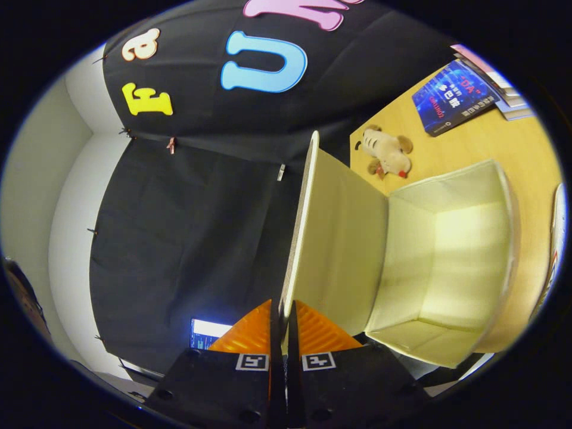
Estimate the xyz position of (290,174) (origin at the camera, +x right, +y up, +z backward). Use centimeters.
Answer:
(2.8, 29.1, -120.7)

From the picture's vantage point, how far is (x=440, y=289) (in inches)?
10.58

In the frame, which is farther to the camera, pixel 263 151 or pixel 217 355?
pixel 263 151

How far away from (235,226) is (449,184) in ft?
3.231

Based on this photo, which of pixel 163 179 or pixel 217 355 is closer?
pixel 217 355

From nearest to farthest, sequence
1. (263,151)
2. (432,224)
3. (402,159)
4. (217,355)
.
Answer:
(217,355)
(432,224)
(402,159)
(263,151)

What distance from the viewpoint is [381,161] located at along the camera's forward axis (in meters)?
0.533

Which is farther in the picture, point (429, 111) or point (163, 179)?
point (163, 179)

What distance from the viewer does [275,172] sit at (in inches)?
46.89

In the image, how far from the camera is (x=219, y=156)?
3.737 ft

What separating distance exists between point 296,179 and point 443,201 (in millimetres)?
987

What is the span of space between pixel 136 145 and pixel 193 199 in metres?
0.749

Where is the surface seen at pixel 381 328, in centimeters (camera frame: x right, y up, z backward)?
(16.5, -22.3, -25.3)

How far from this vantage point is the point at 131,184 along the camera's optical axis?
94.7 cm

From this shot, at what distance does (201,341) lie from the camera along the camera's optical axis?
2.361ft

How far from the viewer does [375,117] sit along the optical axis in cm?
66.4

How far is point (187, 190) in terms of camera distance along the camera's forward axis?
3.386 ft

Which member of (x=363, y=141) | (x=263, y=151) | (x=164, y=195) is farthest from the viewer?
(x=263, y=151)

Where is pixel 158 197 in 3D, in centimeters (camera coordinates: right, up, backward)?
(-74.7, 12.3, -97.5)

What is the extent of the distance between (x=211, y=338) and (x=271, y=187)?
102.9cm

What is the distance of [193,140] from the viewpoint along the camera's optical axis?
1.094m

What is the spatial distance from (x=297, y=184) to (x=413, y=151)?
0.804 meters

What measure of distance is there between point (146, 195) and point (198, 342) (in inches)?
39.01
